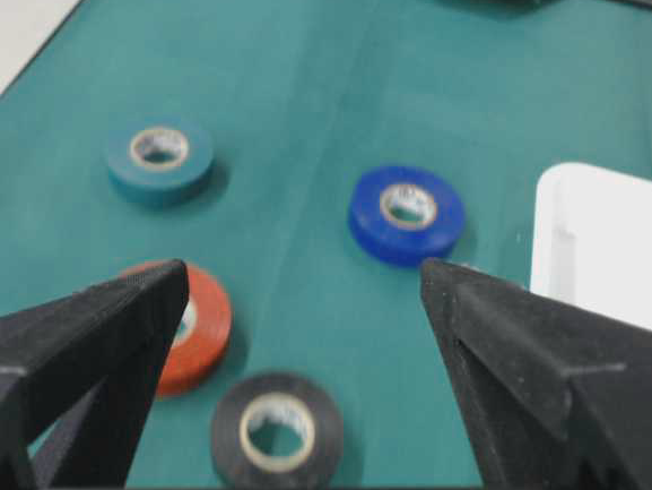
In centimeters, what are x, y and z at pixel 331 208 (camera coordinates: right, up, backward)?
(0.4, 2.3, -47.7)

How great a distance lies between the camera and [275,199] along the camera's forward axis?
476 millimetres

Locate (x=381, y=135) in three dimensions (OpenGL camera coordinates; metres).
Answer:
(0.040, 0.079, -0.530)

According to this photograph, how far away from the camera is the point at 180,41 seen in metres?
0.57

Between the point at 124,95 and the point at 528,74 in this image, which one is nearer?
the point at 124,95

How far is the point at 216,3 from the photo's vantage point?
60.3 centimetres

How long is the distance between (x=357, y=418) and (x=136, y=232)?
0.572ft

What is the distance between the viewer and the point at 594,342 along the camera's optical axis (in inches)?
3.78

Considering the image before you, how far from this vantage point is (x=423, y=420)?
0.39 meters

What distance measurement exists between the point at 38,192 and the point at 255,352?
17.4 centimetres

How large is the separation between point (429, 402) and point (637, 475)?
0.33 meters

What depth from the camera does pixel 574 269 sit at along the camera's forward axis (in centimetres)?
47.2

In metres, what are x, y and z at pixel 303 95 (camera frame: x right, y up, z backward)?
(-0.017, 0.111, -0.546)

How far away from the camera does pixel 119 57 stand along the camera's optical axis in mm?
546

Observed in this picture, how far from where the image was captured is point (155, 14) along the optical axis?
585 mm

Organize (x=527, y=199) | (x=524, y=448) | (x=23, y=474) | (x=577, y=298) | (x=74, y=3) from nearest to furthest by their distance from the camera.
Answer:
(x=23, y=474) < (x=524, y=448) < (x=577, y=298) < (x=527, y=199) < (x=74, y=3)

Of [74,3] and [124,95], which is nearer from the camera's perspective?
[124,95]

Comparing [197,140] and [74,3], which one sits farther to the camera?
[74,3]

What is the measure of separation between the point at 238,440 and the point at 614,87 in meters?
0.44

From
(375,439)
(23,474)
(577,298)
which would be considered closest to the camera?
(23,474)

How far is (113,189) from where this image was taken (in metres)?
0.46

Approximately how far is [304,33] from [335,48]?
0.03 m
